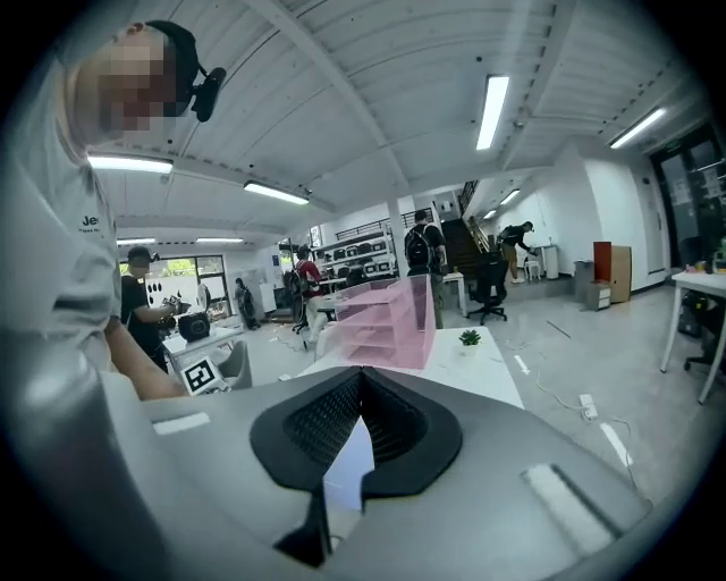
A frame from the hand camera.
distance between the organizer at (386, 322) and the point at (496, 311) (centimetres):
285.3
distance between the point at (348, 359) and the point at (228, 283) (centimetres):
626.6
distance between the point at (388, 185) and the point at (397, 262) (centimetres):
178.3
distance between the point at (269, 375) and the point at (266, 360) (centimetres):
60.5
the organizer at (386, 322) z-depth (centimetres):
56.1
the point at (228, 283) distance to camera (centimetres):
498.9
